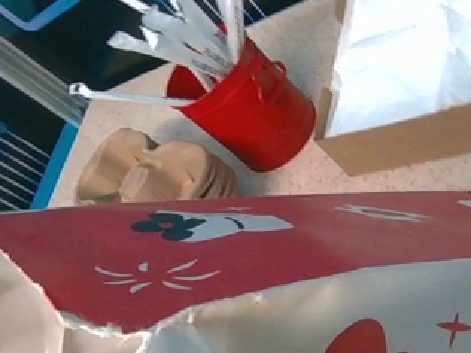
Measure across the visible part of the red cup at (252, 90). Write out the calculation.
Real span ≈ 8.7 cm
Edges: (214, 137), (275, 62)
Span in the image = √((275 - 214)² + (137 - 62)²) = 97 px
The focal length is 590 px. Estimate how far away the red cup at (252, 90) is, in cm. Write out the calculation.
Distance from the camera = focal length × real span / span in the image = 590 × 8.7 / 97 = 52.9 cm
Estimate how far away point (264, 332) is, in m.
0.097
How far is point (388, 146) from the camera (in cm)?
45.3
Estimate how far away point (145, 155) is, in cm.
60.3
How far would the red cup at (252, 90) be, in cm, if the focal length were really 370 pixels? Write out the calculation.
Distance from the camera = focal length × real span / span in the image = 370 × 8.7 / 97 = 33.2 cm
